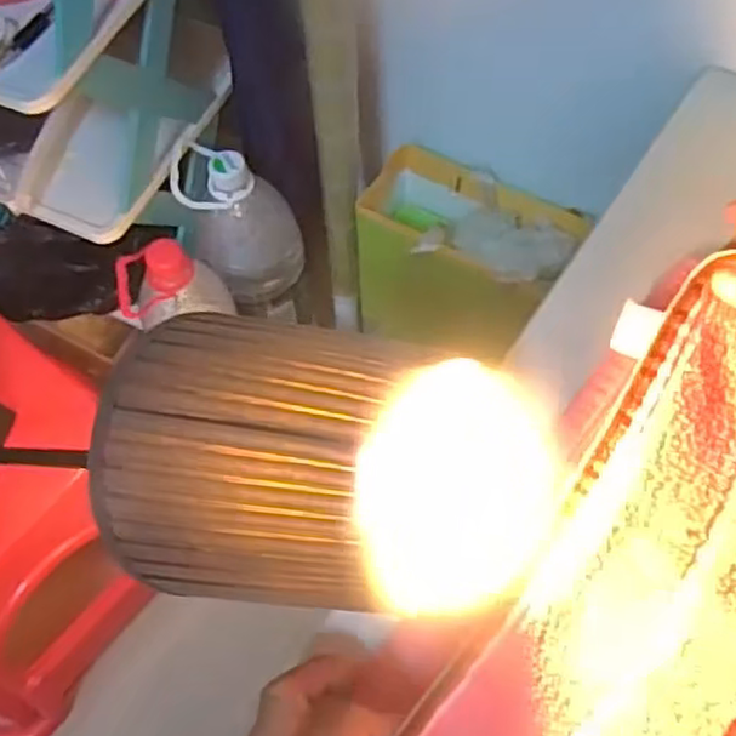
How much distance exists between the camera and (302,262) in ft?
2.708

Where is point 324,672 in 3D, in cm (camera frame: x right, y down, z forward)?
(-2.1, 13.7, 38.0)

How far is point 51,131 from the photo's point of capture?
0.680m

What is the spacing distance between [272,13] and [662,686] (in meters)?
0.539

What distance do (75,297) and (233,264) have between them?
163 millimetres

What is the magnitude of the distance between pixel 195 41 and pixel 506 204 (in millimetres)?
312

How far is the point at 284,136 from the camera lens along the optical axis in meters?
0.741

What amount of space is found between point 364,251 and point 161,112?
0.795 ft

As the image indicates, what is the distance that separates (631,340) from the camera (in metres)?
0.466

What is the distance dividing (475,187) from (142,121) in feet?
1.037

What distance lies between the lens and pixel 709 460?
43.3 centimetres

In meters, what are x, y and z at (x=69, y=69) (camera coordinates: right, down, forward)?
(-0.202, -0.201, 0.541)

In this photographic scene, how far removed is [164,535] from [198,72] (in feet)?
1.522

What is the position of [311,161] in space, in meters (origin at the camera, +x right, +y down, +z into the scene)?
(-0.055, -0.192, 0.760)

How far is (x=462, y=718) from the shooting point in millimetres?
375

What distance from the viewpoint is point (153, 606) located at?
820mm

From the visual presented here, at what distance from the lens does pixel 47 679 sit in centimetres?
75.7

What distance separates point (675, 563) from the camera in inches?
16.37
